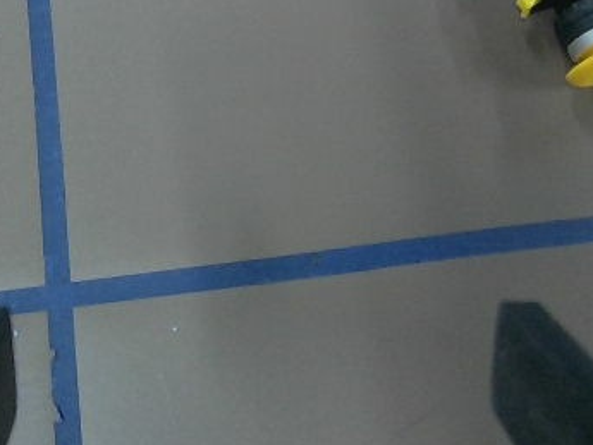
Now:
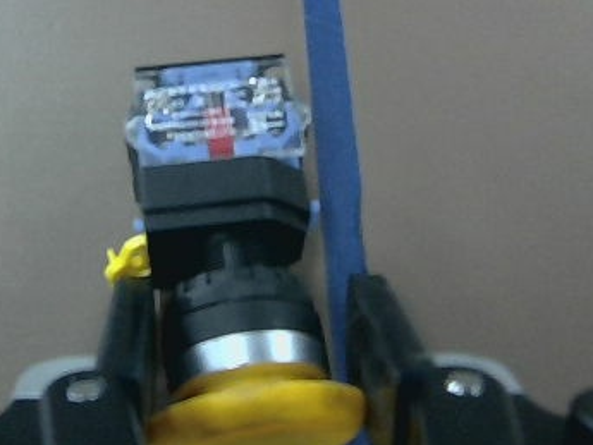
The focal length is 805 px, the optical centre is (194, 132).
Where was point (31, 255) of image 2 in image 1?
[449, 4]
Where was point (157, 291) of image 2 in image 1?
[538, 12]
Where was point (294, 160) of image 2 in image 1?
out of view
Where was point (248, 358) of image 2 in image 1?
out of view
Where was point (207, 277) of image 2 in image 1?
[580, 1]
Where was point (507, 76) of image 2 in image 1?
out of view
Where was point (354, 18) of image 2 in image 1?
out of view
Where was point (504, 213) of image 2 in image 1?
out of view
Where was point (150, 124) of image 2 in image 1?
out of view
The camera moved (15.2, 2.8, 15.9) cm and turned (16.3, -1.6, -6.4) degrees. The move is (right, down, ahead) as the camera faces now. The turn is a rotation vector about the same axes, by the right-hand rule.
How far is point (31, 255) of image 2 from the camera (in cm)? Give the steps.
In image 1: (449, 4)
Lens distortion: small
Corrected for the turn = (449, 4) rotated by (-16.3, 1.6, 6.4) degrees = (474, 265)
Disparity in x = 474 - 31 = 443 px
Pixels from centre = 474 - 194 = 280 px
Depth = (focal length × move right - pixels from centre × move ahead) / disparity = (805 × 15.2 - 280 × 15.9) / 443 = (12236 - 4452) / 443 = 7784 / 443 = 17.6 cm
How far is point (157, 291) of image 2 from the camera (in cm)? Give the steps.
In image 1: (538, 12)
Lens distortion: small
Corrected for the turn = (538, 12) rotated by (-16.3, 1.6, 6.4) degrees = (565, 283)
Disparity in x = 565 - 157 = 408 px
Pixels from centre = 565 - 194 = 371 px
Depth = (focal length × move right - pixels from centre × move ahead) / disparity = (805 × 15.2 - 371 × 15.9) / 408 = (12236 - 5898.9) / 408 = 6337.1 / 408 = 15.5 cm
